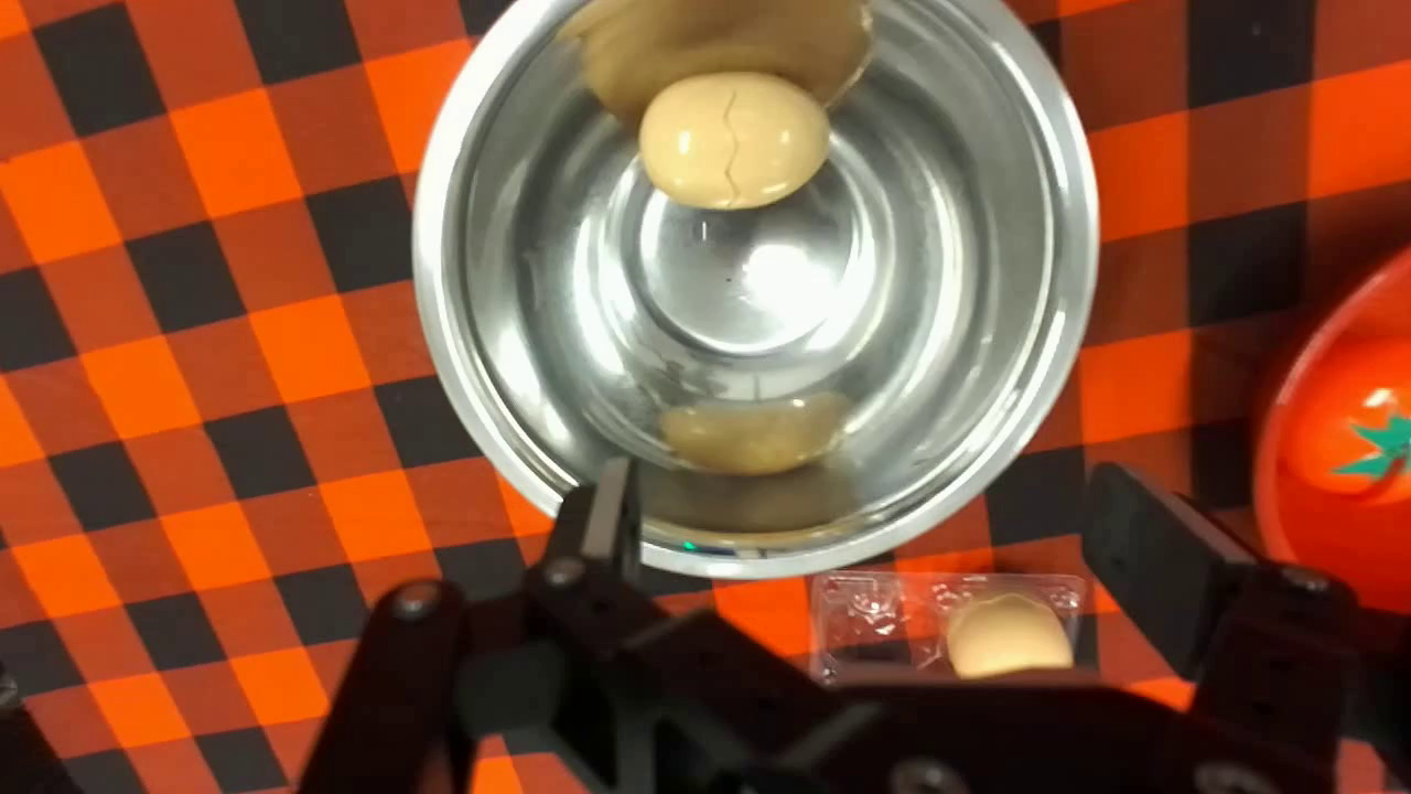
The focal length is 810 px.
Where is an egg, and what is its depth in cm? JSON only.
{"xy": [733, 141], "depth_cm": 26.1}
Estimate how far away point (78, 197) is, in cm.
32.5
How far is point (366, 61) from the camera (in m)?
0.300
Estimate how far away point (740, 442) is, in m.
0.302
